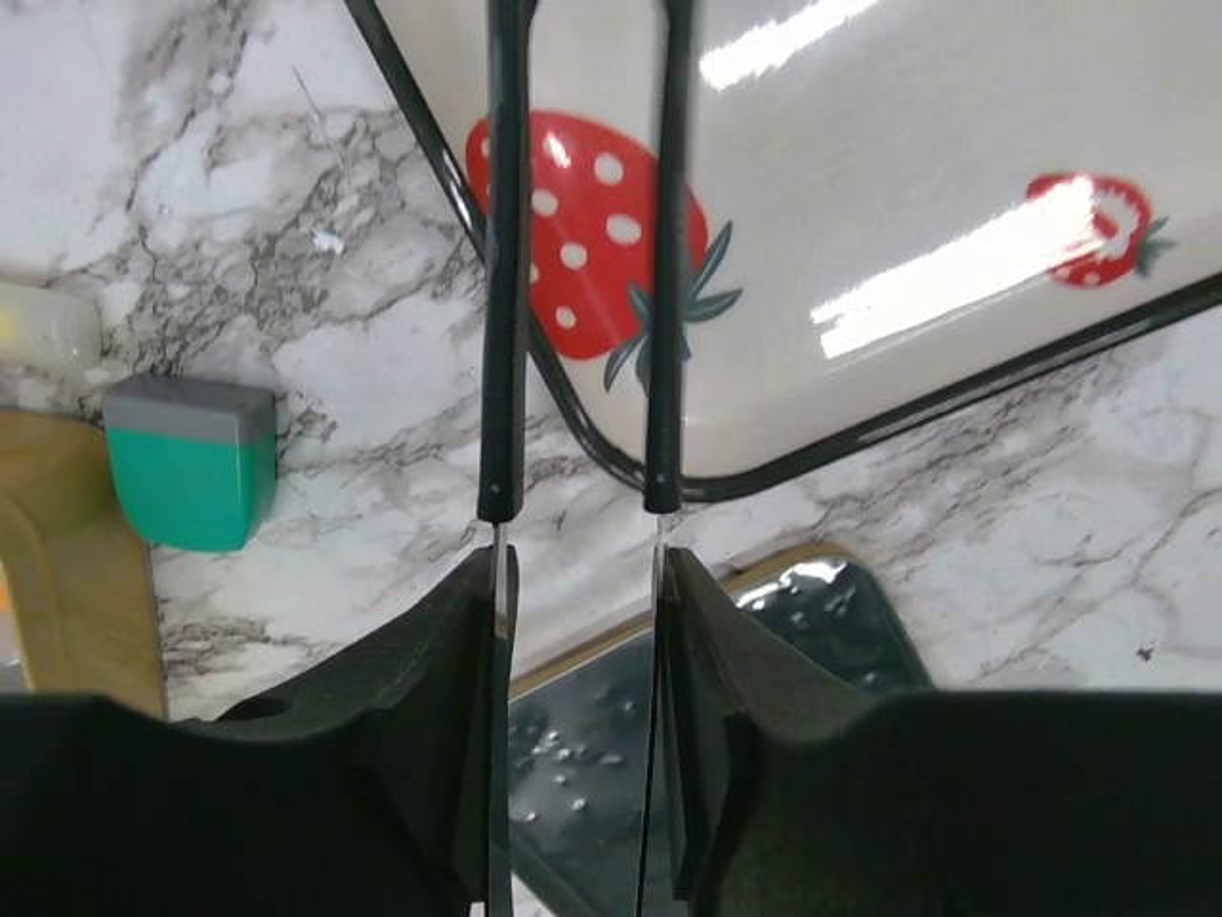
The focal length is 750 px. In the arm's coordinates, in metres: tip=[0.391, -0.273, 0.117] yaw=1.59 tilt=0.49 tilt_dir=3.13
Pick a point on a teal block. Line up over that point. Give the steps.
Teal block: at (191, 461)
Going straight down, the gripper lands at: (590, 433)
Offset right in the picture ~ -0.118 m
Offset up in the picture ~ -0.007 m
Picture right, in the arm's axes = (cos(yaw), sin(yaw)) = (cos(1.59), sin(1.59)) = (-0.019, 1.000)
Picture up, in the arm's axes = (-sin(yaw), cos(yaw)) = (-1.000, -0.019)
Move = offset right * picture right + offset up * picture up = -0.118 * (-0.019, 1.000) + (-0.007) * (-1.000, -0.019) = (0.009, -0.118) m
Goal = tip + move = (0.391, -0.273) + (0.009, -0.118) = (0.400, -0.391) m
Distance to move = sqrt(0.009**2 + (-0.118)**2) = 0.118 m
Lined up before moving (within 0.02 m)? 0.118 >= 0.02, so no
